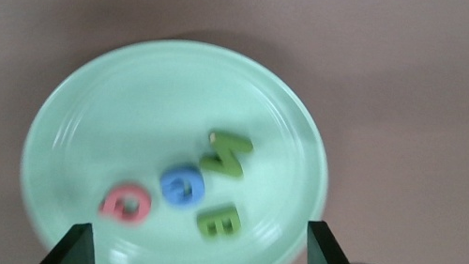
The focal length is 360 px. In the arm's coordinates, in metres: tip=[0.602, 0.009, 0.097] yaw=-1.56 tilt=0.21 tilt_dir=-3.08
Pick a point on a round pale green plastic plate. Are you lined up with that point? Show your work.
Round pale green plastic plate: pixel (135, 114)
Going straight down, the gripper lands at: (206, 138)
Gap right in the image ≈ -0.048 m
Gap up in the image ≈ 0.020 m
Image right, in the arm's axes = (cos(yaw), sin(yaw)) = (cos(-1.56), sin(-1.56)) = (0.011, -1.000)
Image up, in the arm's axes = (-sin(yaw), cos(yaw)) = (1.000, 0.011)
Move = gap right × image right + gap up × image up = -0.048 × (0.011, -1.000) + 0.020 × (1.000, 0.011) = (0.019, 0.048) m
Goal = tip + move = (0.602, 0.009) + (0.019, 0.048) = (0.621, 0.057) m
Length of the move = √(0.019² + 0.048²) = 0.052 m
Lined up (within 0.02 m)? 0.052 ≥ 0.02, so no
